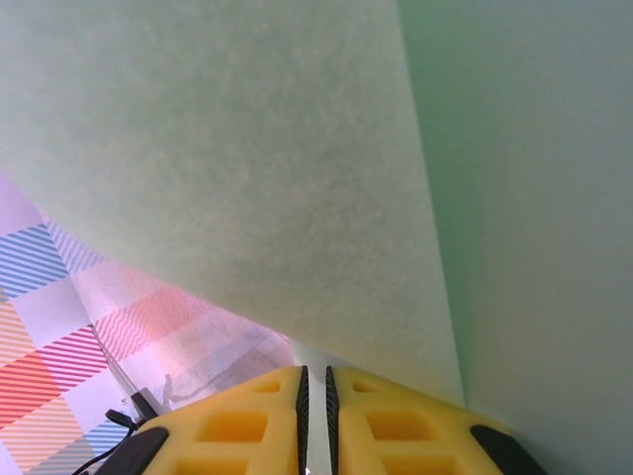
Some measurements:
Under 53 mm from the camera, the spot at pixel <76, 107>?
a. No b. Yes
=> a. No
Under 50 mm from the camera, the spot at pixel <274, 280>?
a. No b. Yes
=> a. No
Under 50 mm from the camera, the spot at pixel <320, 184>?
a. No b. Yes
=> a. No
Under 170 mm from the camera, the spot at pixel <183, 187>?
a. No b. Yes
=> b. Yes
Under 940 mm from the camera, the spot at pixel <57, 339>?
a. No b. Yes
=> b. Yes
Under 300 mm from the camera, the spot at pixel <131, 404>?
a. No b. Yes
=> a. No
